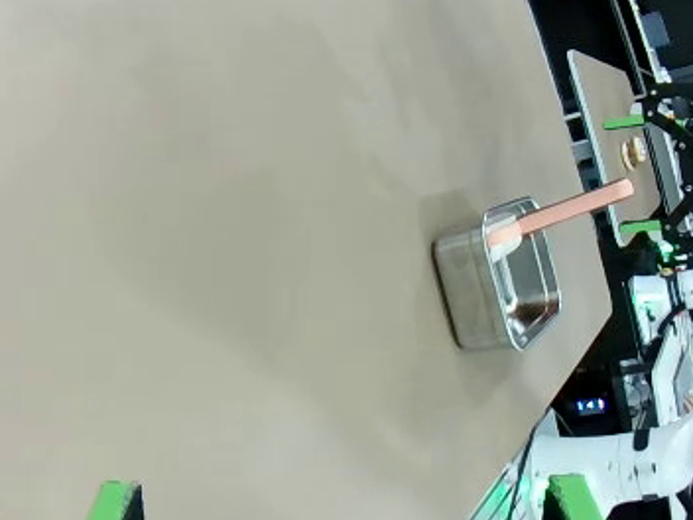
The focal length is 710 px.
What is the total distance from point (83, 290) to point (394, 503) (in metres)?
0.284

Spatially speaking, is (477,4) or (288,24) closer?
(288,24)

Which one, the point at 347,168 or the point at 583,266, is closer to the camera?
the point at 347,168

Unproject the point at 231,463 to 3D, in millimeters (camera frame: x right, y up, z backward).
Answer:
(-62, -109, -369)

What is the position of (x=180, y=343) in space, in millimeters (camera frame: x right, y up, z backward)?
(-85, -43, -359)

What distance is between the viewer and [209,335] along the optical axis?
377mm

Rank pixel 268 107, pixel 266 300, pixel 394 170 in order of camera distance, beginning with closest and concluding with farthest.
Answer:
pixel 266 300, pixel 268 107, pixel 394 170

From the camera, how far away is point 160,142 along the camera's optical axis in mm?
377

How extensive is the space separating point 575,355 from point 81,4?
787mm

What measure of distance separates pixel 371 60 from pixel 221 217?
27.1 cm

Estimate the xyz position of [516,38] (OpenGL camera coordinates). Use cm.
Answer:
(26.4, 34.5, -105.5)

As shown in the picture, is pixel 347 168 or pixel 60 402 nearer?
pixel 60 402

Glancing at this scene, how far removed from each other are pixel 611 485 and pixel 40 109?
3.272 feet

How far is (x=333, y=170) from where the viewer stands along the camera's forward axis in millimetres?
519

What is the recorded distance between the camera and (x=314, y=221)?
0.485 m

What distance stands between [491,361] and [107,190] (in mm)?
455

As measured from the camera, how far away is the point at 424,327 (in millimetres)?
583

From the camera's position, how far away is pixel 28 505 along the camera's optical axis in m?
0.263

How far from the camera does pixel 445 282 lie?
2.041 feet

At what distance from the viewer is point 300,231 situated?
1.535 feet

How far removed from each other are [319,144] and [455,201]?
224mm

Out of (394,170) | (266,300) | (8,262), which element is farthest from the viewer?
(394,170)

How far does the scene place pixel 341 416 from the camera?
1.515 ft
